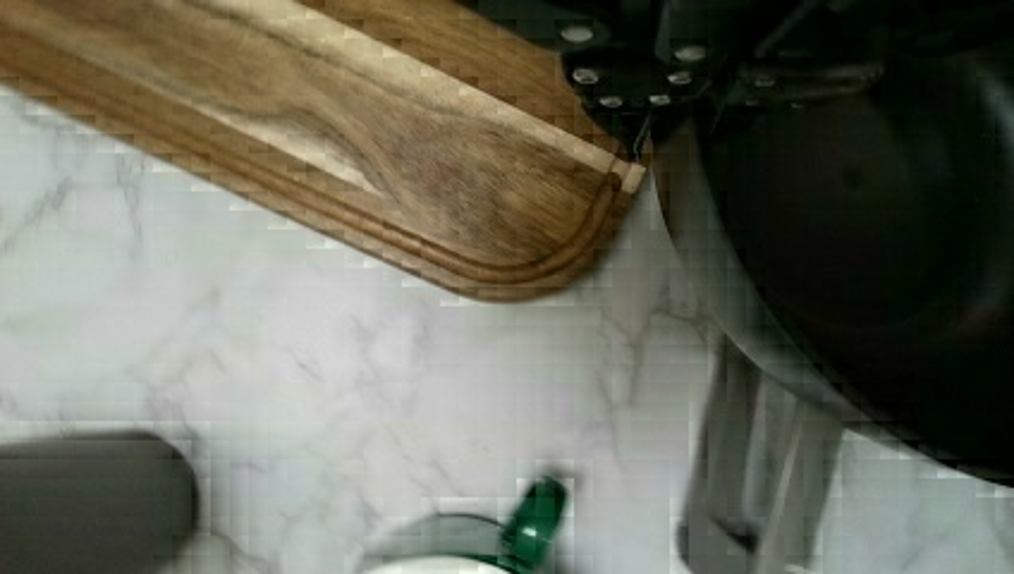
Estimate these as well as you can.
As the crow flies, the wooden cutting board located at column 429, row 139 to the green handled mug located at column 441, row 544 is 17.2 centimeters.
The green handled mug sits 27.7 centimeters from the camera.
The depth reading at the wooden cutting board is 33.2 centimeters.
